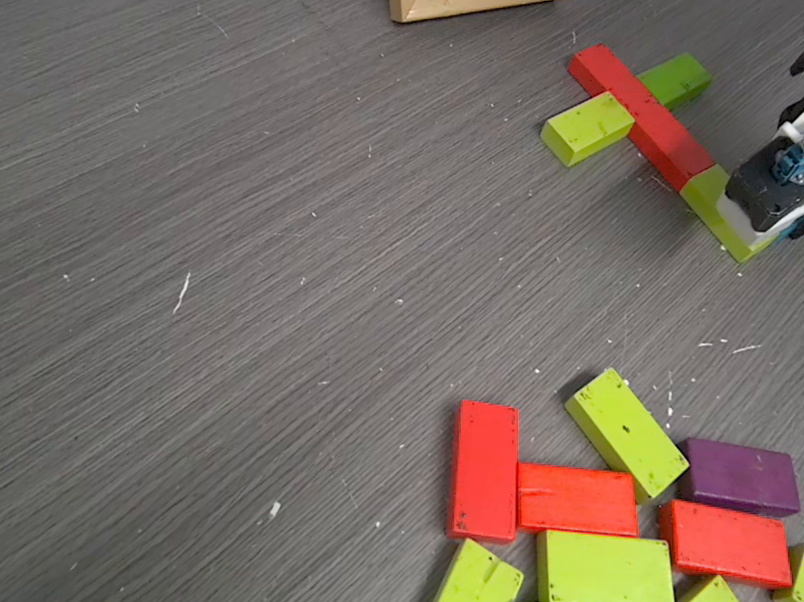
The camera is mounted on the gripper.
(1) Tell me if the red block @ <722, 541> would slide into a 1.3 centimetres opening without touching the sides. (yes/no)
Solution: no
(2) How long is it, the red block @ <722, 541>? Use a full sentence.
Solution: The longest measurement of the red block @ <722, 541> is around 6.2 centimetres.
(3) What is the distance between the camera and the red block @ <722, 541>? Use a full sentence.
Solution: Looking through the camera, the red block @ <722, 541> is about 28.6 centimetres away.
